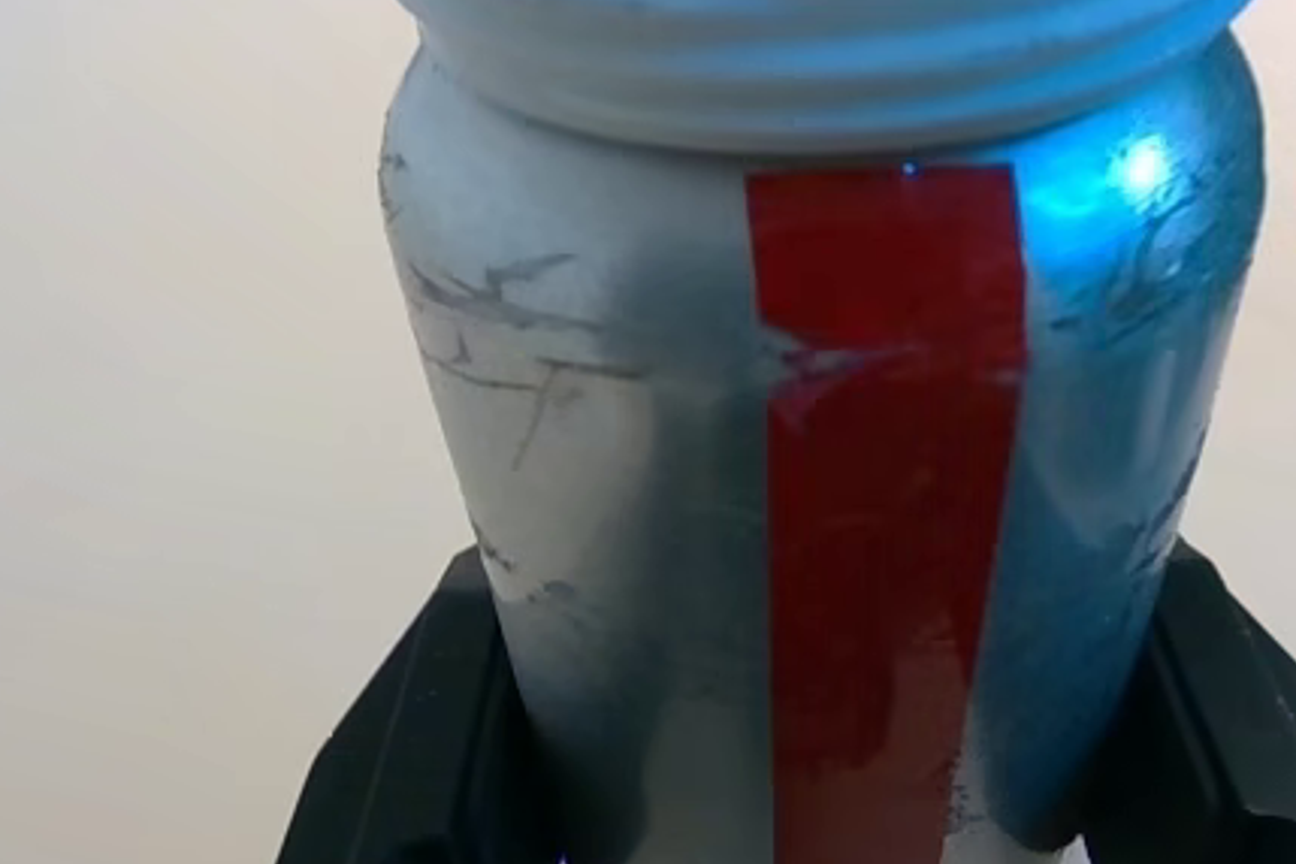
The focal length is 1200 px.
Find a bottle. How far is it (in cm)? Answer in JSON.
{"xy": [823, 140], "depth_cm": 5.4}
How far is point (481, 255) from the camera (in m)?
0.062
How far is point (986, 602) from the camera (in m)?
0.070
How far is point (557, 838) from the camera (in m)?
0.102
